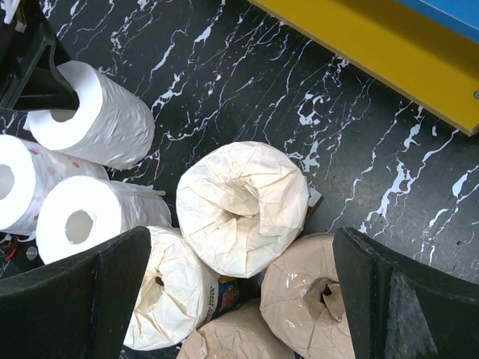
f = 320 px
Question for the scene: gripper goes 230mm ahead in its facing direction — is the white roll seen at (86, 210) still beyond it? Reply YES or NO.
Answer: NO
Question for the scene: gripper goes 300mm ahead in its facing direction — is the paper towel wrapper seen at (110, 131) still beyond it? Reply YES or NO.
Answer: NO
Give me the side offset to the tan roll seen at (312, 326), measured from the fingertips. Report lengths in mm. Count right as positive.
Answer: 50
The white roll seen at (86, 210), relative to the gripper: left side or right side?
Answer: left
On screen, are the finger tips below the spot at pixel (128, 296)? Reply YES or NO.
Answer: NO
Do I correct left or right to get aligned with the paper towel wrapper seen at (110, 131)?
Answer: left
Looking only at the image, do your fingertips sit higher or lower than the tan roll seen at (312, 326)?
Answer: higher
